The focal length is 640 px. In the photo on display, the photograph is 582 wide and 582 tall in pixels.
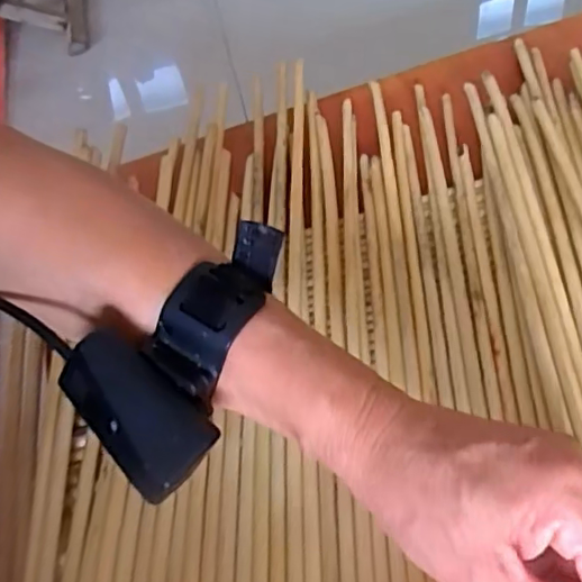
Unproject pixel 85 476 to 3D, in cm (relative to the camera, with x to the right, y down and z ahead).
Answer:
(-11.2, 10.0, 38.9)

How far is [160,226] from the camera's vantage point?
313mm

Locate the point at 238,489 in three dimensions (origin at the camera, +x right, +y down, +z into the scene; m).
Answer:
(-0.026, 0.102, 0.360)

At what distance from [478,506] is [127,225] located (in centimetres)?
19.3

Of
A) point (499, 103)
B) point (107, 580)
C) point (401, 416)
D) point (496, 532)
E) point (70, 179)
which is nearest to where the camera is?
point (496, 532)

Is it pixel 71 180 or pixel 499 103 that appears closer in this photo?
pixel 71 180

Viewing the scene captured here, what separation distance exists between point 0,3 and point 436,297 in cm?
91.4

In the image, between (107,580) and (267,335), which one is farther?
(107,580)

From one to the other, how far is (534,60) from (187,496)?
1.442 feet

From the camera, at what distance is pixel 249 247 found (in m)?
0.302

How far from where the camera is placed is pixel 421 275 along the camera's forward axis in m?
0.424

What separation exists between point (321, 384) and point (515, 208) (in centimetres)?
21.4

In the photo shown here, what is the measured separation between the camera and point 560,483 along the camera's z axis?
238mm

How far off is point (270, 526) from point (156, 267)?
0.147 metres

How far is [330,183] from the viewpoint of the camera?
481mm

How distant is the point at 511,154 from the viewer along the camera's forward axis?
1.432 ft

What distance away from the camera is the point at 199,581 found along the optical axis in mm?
340

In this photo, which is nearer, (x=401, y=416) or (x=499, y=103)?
(x=401, y=416)

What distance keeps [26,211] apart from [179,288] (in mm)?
76

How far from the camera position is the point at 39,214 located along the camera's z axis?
300 mm

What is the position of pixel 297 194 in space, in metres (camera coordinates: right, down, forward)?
(0.006, -0.075, 0.484)

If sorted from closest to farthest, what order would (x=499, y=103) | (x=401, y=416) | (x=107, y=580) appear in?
(x=401, y=416), (x=107, y=580), (x=499, y=103)

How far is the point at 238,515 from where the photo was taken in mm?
354
